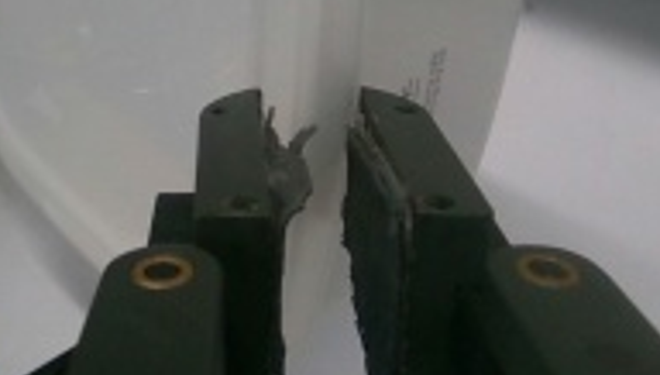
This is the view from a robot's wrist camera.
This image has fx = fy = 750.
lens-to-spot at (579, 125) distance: 8.5 inches
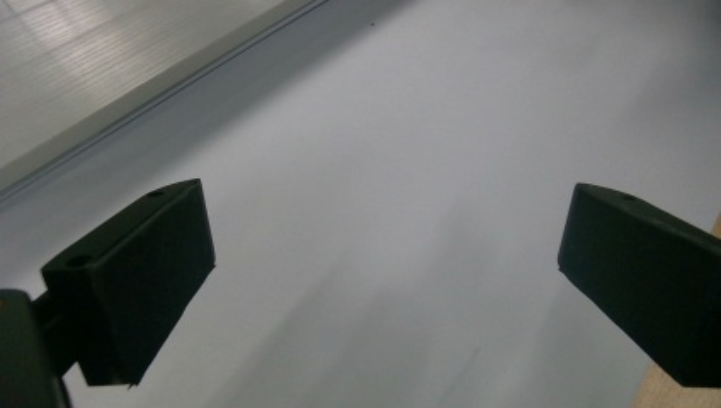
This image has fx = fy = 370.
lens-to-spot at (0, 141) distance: 6.5 inches
